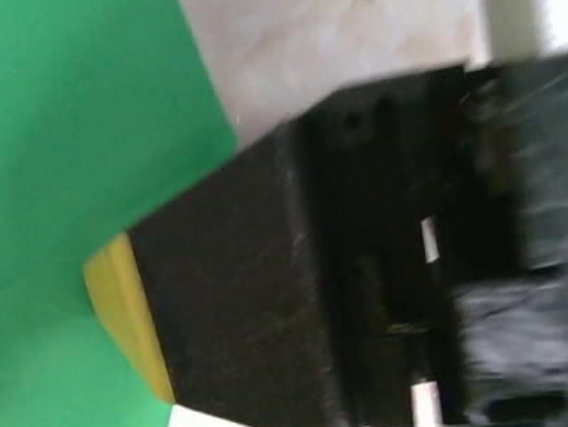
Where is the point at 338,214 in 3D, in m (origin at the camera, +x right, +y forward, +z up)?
(0.009, 0.090, 0.000)

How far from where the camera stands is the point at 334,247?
0.301 ft

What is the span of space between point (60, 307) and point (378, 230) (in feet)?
0.267

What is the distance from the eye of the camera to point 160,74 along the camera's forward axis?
0.474ft

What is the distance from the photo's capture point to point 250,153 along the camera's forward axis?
0.087 meters

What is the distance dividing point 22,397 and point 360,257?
8.7 centimetres

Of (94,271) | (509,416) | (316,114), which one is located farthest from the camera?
(94,271)

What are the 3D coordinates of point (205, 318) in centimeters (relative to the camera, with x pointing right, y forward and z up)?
(-1.4, 9.5, -1.9)

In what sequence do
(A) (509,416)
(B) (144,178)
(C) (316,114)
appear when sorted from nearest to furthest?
(A) (509,416)
(C) (316,114)
(B) (144,178)

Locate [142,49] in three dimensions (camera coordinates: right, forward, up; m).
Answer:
(-0.036, 0.142, 0.042)

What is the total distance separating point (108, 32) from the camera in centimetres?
13.7

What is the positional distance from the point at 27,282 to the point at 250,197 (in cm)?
6.7

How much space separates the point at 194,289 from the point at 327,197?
0.092ft

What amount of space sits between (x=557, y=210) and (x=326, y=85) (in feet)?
0.402

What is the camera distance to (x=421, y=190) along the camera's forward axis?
0.084m

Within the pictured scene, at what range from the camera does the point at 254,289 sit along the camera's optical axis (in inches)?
3.59

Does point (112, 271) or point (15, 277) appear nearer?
point (112, 271)

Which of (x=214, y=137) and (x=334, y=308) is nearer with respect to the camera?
(x=334, y=308)

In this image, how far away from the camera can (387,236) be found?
8.8cm

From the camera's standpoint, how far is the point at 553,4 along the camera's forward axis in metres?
0.250

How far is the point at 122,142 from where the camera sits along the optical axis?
0.453 feet

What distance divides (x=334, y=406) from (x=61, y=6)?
0.359ft
